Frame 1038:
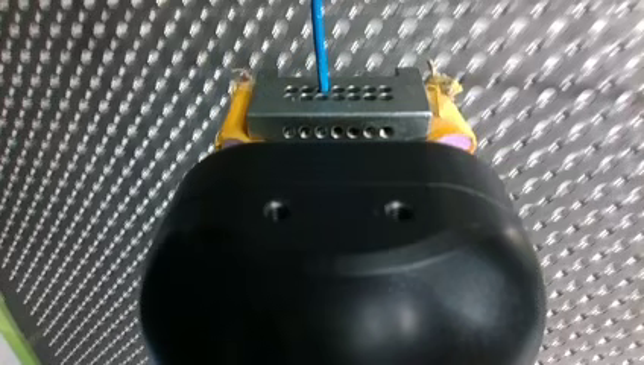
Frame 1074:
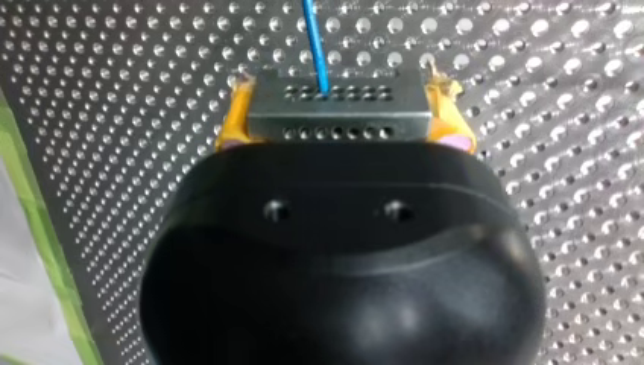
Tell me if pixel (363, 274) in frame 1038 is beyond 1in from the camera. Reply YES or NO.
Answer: YES.
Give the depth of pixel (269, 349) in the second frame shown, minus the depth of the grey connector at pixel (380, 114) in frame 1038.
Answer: -1.8in.
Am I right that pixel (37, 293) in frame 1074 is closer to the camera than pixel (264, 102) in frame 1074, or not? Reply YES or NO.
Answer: NO.
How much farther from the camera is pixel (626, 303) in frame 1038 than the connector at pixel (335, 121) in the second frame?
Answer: 8.1in.
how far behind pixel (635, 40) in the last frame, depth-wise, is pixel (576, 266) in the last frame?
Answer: 2.9in.
